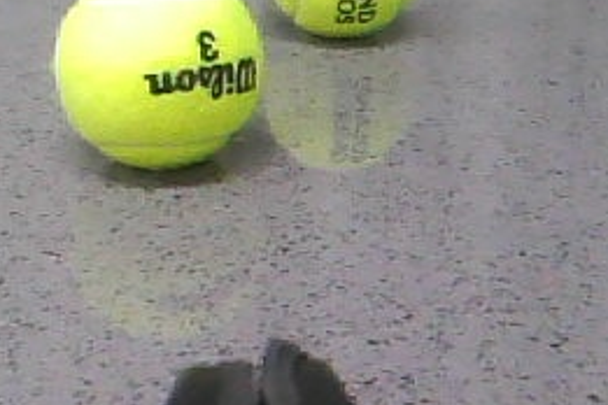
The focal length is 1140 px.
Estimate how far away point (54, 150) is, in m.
0.40
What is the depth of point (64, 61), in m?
0.36
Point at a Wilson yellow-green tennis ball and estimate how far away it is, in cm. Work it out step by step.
Location: (154, 43)
Opposite edges: (54, 65), (262, 65)
Apparent size = 262 - 54 = 208 px
True size: about 6.6 cm
Distance from the camera = focal length * true size / apparent size = 1140 * 6.6 / 208 = 36.2 cm
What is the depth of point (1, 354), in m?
0.28
